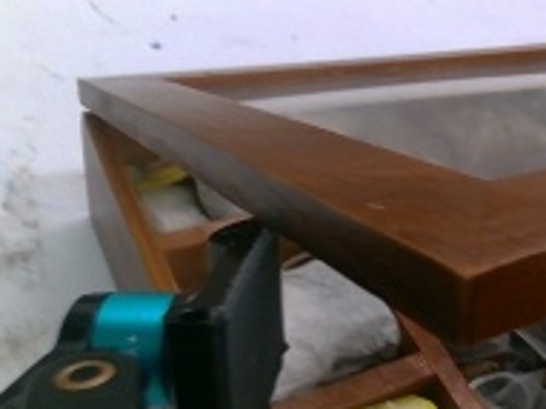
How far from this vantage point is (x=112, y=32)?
0.364 meters

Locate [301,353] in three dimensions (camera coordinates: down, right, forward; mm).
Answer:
(41, 8, 169)

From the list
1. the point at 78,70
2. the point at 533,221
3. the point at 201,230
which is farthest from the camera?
the point at 78,70

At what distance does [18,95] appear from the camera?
313 mm

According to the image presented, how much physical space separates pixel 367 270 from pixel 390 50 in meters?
0.354

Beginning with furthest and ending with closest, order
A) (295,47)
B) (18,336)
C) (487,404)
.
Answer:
(295,47) > (18,336) > (487,404)

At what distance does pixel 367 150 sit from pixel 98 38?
290mm

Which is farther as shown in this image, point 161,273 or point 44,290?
point 44,290

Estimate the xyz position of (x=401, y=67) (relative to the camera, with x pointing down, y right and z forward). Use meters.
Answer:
(-0.058, 0.055, 0.264)

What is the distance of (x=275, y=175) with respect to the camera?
91 mm

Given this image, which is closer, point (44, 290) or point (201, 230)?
point (201, 230)

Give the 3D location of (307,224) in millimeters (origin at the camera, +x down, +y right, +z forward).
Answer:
(3, 5, 84)

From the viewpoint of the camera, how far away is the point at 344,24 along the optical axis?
0.418 metres

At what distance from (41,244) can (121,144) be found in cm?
5.7

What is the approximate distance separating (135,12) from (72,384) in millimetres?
343

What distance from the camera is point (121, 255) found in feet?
0.702

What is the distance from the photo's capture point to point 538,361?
180mm

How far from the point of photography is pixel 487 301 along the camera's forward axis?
0.060 metres

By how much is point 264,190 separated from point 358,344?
0.309ft

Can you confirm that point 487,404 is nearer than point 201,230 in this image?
Yes

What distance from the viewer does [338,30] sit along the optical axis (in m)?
0.410

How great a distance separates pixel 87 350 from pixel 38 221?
18.7 cm

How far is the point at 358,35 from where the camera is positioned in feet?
1.346
